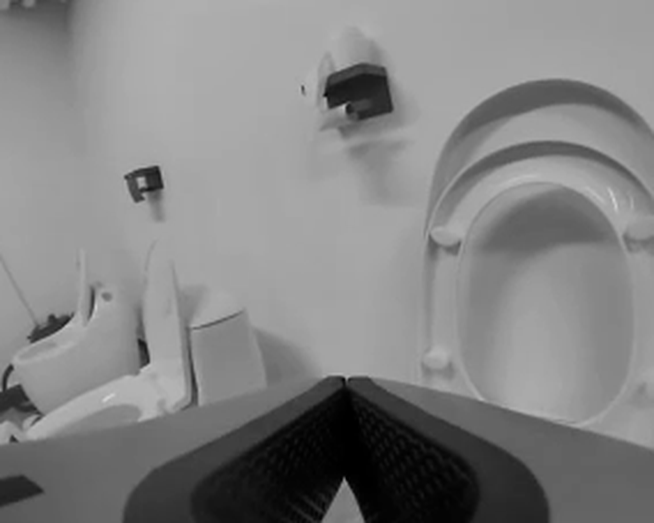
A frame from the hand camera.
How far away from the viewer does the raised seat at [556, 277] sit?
431 mm, roughly.
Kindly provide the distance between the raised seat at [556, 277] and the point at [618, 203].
About 148 mm.
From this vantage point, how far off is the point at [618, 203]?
I'd say 310 mm.
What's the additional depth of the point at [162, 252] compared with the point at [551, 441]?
852 mm, approximately.
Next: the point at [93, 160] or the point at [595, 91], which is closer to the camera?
Pretty sure it's the point at [595, 91].
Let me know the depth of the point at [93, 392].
Somewhere near 934 mm.
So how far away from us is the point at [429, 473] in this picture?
That's 72 mm.
